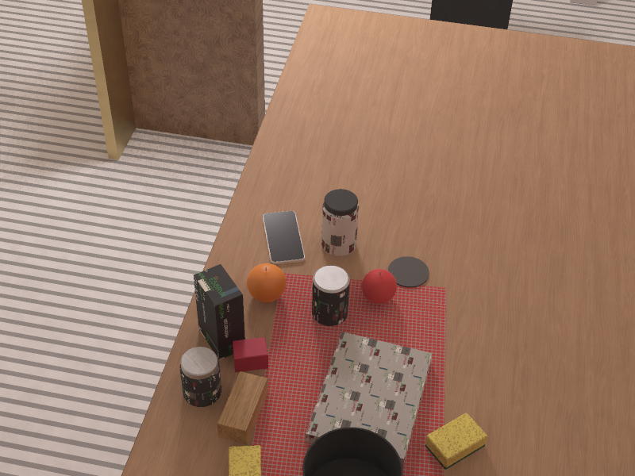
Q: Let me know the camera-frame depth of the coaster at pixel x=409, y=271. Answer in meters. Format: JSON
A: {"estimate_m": 2.11}
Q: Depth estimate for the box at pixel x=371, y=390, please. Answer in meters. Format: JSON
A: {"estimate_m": 1.86}
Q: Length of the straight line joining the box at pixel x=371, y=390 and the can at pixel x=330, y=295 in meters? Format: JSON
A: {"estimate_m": 0.21}
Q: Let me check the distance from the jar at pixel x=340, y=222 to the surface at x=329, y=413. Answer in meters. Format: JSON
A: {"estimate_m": 0.43}
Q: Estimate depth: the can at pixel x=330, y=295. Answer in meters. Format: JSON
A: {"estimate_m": 1.93}
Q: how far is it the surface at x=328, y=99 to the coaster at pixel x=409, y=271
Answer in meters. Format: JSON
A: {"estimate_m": 0.63}
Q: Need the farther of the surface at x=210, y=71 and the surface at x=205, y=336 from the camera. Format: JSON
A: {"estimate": "surface at x=210, y=71"}
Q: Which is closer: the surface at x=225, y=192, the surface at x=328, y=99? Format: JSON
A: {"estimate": "surface at x=328, y=99"}
